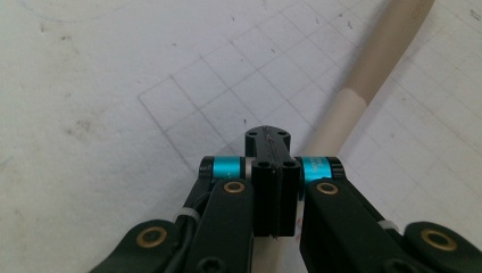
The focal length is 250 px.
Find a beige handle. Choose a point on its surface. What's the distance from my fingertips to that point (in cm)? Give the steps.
Where the fingertips would meet: pixel (262, 152), depth ≈ 11.4 cm
Beige handle: pixel (404, 15), depth ≈ 13.6 cm
Ahead = object depth - fingertip depth = 13.6 - 11.4 = 2.2 cm
Right of the fingertips ≈ 8.1 cm
Down from the fingertips ≈ -7.5 cm
Total distance = sqrt(ahead^2 + right^2 + down^2) = sqrt(2.2^2 + 8.1^2 + (-7.5)^2) = 11.3 cm
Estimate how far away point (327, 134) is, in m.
0.104
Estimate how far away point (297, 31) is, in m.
0.147
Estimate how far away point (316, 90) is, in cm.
13.3
